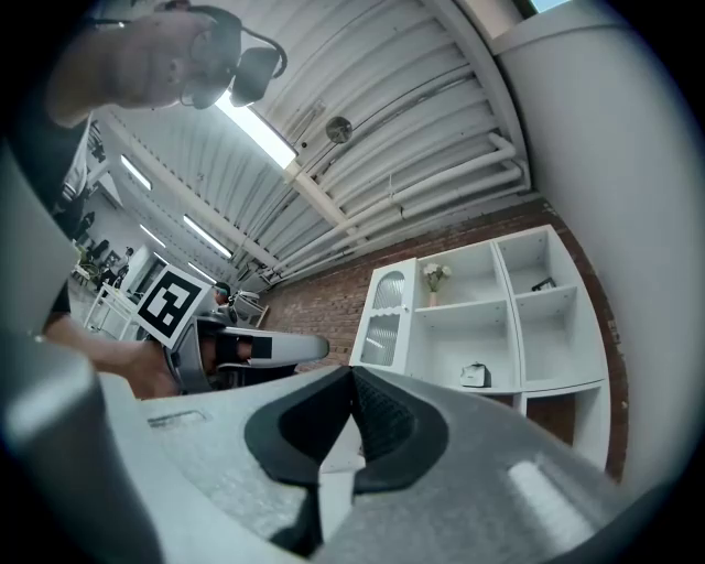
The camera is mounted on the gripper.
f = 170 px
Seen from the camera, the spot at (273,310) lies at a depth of 302 cm.
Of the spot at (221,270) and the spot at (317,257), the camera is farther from the spot at (221,270).
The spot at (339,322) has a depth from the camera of 159 cm.
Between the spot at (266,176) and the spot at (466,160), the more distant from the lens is the spot at (266,176).
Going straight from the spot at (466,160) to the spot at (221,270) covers 650 cm.
